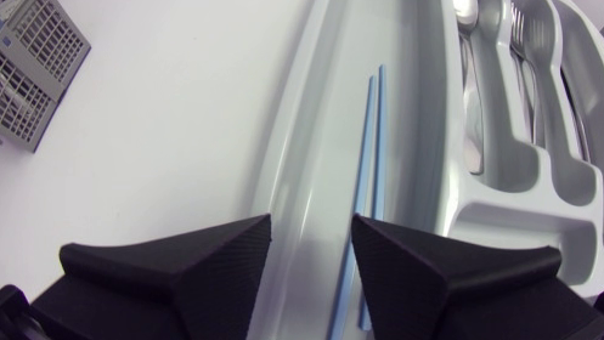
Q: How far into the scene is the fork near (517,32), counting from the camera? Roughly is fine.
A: ~7 inches.
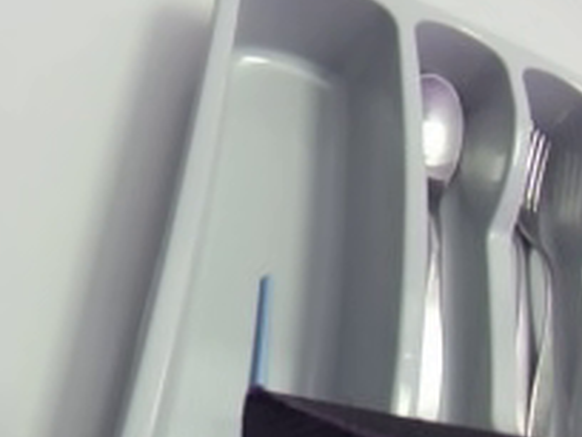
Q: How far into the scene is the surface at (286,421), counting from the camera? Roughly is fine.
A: ~4 inches.
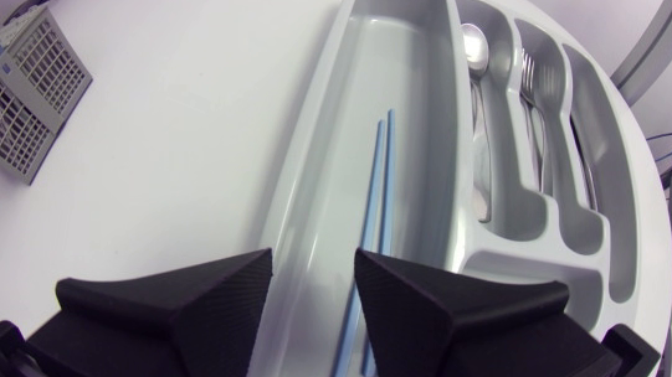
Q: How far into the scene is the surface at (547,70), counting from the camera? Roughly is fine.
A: ~8 inches.
